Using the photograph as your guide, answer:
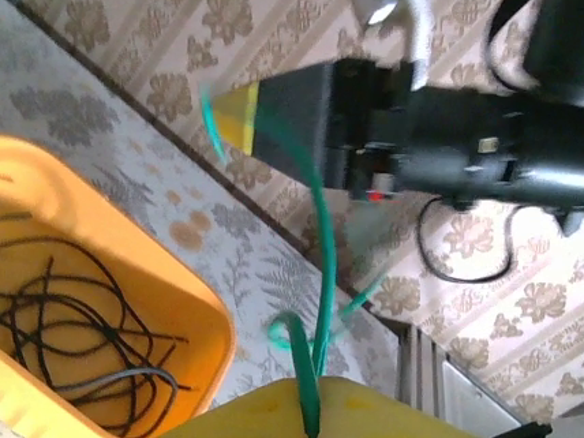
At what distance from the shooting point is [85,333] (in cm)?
40.0

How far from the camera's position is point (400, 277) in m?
0.75

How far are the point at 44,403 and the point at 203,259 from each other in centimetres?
28.1

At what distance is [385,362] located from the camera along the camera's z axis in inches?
25.87

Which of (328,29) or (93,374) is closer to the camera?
(93,374)

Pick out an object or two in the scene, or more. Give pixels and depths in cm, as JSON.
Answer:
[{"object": "orange tray", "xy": [68, 191], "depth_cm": 42.0}]

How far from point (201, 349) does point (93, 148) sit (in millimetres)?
267

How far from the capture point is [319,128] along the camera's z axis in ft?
0.80

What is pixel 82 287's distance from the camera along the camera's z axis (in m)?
0.43

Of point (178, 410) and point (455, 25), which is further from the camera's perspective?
point (455, 25)

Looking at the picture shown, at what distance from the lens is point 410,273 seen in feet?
2.44

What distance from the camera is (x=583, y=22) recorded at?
19.9 cm

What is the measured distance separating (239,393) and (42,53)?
0.45 metres

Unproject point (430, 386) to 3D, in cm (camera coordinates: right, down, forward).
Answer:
(18.1, 21.9, 68.9)

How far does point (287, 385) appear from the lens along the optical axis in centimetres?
8.8

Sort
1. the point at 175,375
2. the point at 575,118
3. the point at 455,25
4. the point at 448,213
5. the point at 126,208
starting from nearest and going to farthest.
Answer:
the point at 575,118 → the point at 175,375 → the point at 126,208 → the point at 455,25 → the point at 448,213

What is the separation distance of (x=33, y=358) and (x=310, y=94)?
0.864ft

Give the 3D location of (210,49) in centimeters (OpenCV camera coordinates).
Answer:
(-10.3, -21.6, 67.7)
